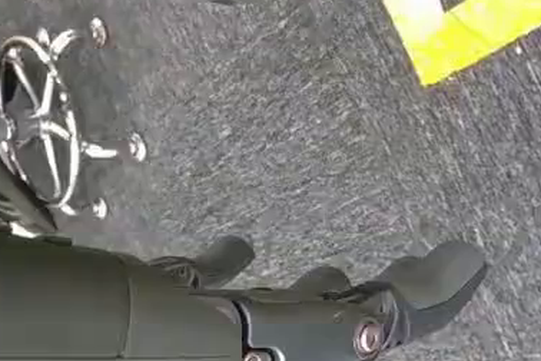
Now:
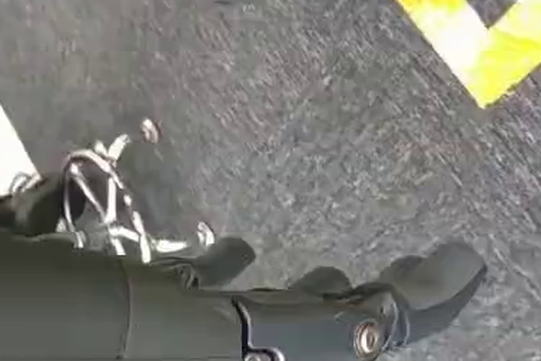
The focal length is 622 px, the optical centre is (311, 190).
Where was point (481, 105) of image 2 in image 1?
[423, 83]
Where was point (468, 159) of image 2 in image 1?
[400, 131]
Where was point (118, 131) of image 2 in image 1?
[65, 23]
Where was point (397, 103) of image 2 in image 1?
[345, 63]
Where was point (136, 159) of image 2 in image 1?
[79, 56]
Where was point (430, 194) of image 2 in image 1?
[359, 155]
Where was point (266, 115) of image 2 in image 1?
[218, 44]
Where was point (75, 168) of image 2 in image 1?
[13, 52]
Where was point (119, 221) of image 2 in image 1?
[52, 116]
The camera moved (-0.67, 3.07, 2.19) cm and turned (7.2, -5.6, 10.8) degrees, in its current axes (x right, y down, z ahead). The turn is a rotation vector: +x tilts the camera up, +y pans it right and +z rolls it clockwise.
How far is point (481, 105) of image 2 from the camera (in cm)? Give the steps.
Same point in image 1: (423, 83)
Lens distortion: small
Without the rotation = (423, 83) rotated by (-7.2, 5.6, -10.8) degrees = (469, 136)
Shift in y = 136 - 105 = 31 px
Pixels from centre = 136 - 190 = -54 px
Depth = (focal length * move down - pixels from centre * move ahead) / shift = (622 * 3.07 - (-54) * 2.19) / 31 = (1909.54 - (-118.26)) / 31 = 2027.8 / 31 = 65.4 cm
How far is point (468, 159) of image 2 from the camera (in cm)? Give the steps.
Same point in image 1: (400, 131)
Lens distortion: small
Without the rotation = (400, 131) rotated by (-7.2, 5.6, -10.8) degrees = (457, 187)
Shift in y = 187 - 159 = 28 px
Pixels from centre = 187 - 190 = -3 px
Depth = (focal length * move down - pixels from centre * move ahead) / shift = (622 * 3.07 - (-3) * 2.19) / 28 = (1909.54 - (-6.57)) / 28 = 1916.11 / 28 = 68.4 cm
